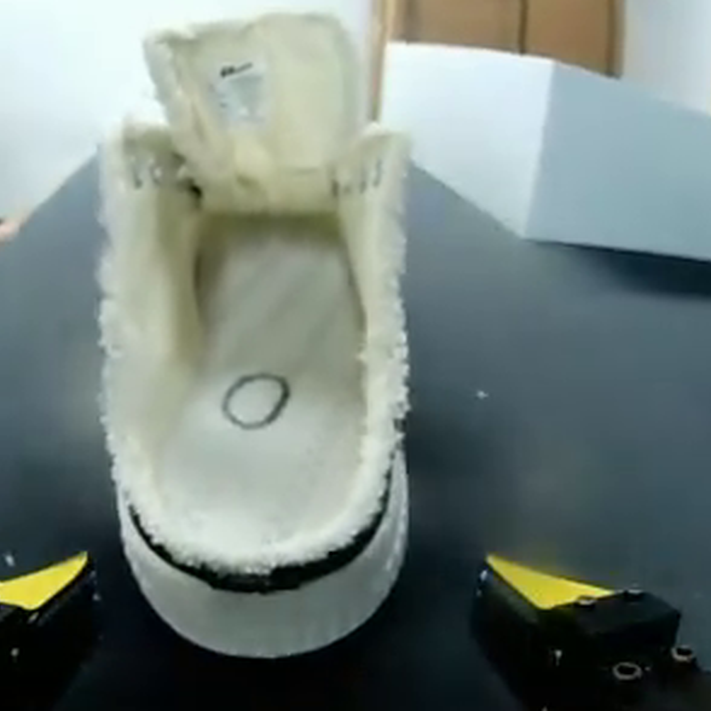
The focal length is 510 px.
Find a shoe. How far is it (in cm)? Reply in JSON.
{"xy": [255, 373], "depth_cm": 19.3}
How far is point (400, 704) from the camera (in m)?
0.106
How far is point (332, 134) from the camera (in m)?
0.187
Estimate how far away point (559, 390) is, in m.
0.204
